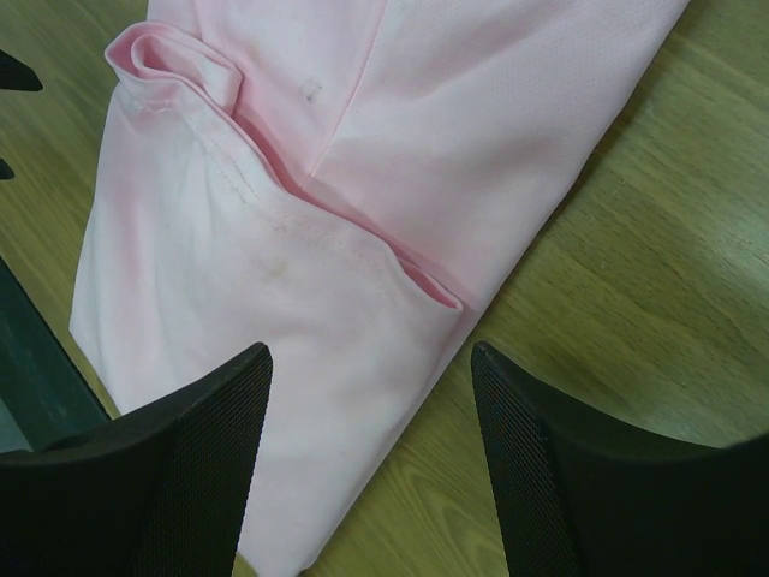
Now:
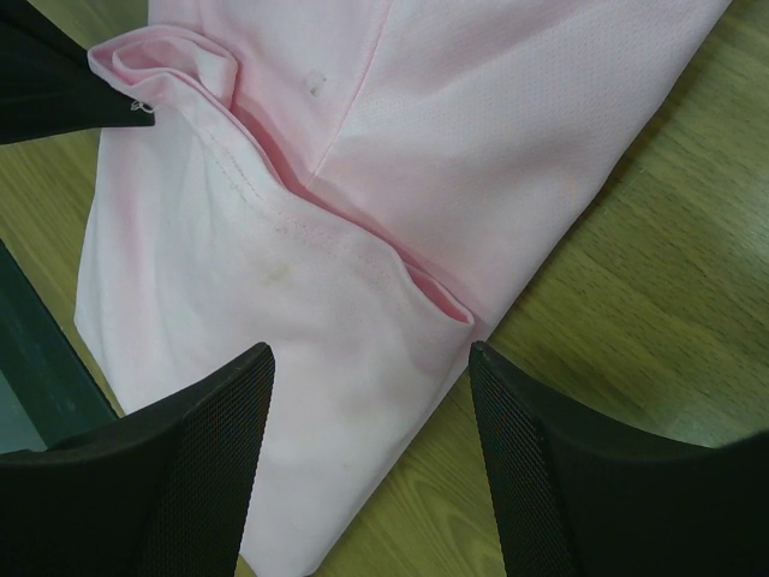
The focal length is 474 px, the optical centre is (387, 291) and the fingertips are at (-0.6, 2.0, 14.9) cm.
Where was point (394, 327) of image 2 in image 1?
[388, 317]
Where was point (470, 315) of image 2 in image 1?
[458, 302]
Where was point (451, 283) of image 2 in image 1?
[439, 273]
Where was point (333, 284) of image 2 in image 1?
[329, 278]
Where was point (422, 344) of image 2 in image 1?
[415, 331]
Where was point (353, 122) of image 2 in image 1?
[347, 126]
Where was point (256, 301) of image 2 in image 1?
[256, 297]
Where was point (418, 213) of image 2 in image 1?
[409, 210]
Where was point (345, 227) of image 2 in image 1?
[340, 224]
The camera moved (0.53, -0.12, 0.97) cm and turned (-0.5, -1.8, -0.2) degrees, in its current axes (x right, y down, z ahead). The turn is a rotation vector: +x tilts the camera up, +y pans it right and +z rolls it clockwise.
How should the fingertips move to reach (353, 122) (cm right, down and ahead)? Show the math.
Same point in image 1: (347, 126)
Lens distortion: small
Without the rotation = (347, 126) rotated by (0.5, 1.8, 0.2) degrees = (362, 122)
Disparity in x = 362 - 353 = 9 px, too small to triangulate
Depth ≈ 17.1 cm
Right of the camera = (x - centre x) · depth / focal length = (353 - 387) · 17.1 / 474 = -1.2 cm
Down from the camera = (y - centre y) · depth / focal length = (122 - 291) · 17.1 / 474 = -6.1 cm
Offset = (right, down, depth) - fingertips = (-1.2, -6.1, 17.1) - (-0.6, 2.0, 14.9) = (-0.6, -8.1, 2.2) cm
Between the fingers? no
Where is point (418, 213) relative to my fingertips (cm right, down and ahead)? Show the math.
Same point in image 1: (409, 210)
Lens distortion: small
Without the rotation = (409, 210) rotated by (0.5, 1.8, 0.2) degrees = (424, 206)
Disparity in y = 206 - 213 = -7 px, too small to triangulate
Depth ≈ 17.1 cm
Right of the camera = (x - centre x) · depth / focal length = (418 - 387) · 17.1 / 474 = 1.1 cm
Down from the camera = (y - centre y) · depth / focal length = (213 - 291) · 17.1 / 474 = -2.8 cm
Offset = (right, down, depth) - fingertips = (1.1, -2.8, 17.1) - (-0.6, 2.0, 14.9) = (1.7, -4.8, 2.2) cm
Between the fingers? no
